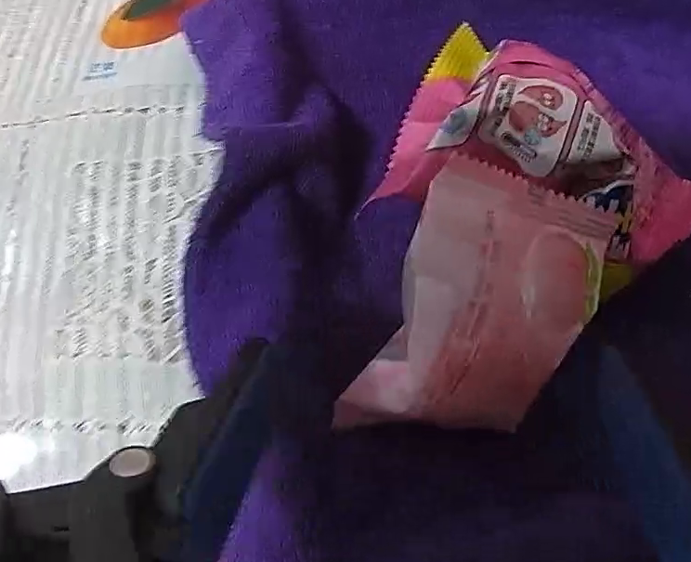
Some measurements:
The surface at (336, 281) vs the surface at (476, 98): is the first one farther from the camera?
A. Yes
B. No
A
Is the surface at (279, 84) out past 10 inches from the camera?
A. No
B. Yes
A
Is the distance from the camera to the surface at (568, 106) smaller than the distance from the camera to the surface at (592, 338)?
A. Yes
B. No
A
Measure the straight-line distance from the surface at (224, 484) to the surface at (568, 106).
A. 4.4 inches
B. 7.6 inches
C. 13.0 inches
A
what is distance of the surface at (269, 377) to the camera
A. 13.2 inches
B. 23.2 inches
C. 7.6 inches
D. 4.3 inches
D
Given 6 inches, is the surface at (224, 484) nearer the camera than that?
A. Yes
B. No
A
